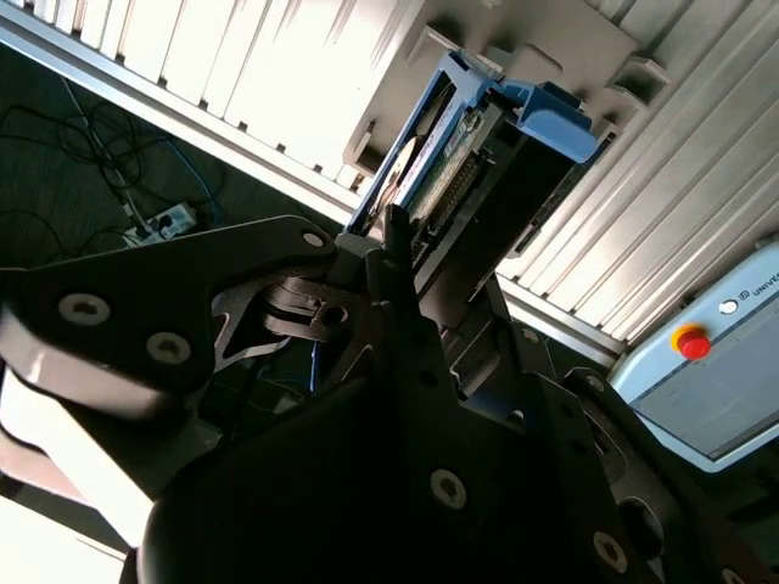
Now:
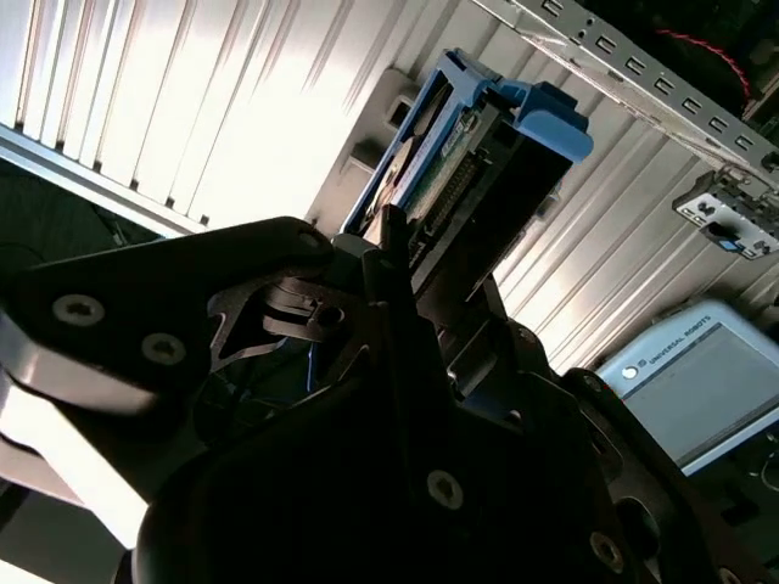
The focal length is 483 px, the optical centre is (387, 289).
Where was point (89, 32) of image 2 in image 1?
out of view
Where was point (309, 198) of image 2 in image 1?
[367, 97]
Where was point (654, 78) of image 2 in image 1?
out of view
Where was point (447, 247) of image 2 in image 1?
moved
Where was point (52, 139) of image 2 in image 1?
[68, 25]
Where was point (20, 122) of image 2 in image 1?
[29, 3]
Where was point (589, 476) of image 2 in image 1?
on the gripper
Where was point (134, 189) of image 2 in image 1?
[163, 86]
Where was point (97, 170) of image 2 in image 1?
[121, 63]
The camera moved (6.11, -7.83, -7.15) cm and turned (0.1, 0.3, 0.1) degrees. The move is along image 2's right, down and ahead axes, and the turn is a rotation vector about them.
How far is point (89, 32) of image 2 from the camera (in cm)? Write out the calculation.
In image 1: out of view, so can't triangulate
Estimated depth ~ 43.4 cm
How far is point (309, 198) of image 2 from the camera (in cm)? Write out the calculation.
In image 1: (367, 97)
Lens distortion: small
Without the rotation = (367, 97) rotated by (-0.1, -0.3, -0.1) degrees = (364, 98)
Shift in y = 98 - 198 = -100 px
Pixels from centre = 98 - 289 = -191 px
Depth = (focal length * move down - pixels from centre * move ahead) / shift = (483 * (-7.83) - (-191) * (-7.15)) / (-100) = (-3781.89 - 1365.65) / (-100) = -5147.54 / (-100) = 51.5 cm
